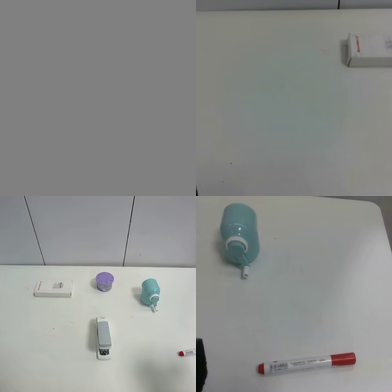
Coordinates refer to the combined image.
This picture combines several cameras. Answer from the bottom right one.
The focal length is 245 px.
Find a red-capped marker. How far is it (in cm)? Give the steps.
Position in the image: (307, 363)
Endpoints: (257, 369), (355, 358)
Apparent size = sqrt((355 - 257)^2 + (369 - 358)^2) = 99 px
Actual size: about 14.4 cm
Distance = focal length * actual size / apparent size = 245 * 14.4 / 99 = 35.6 cm
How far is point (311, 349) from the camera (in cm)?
38.3
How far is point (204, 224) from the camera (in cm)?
53.0
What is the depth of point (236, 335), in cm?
38.7
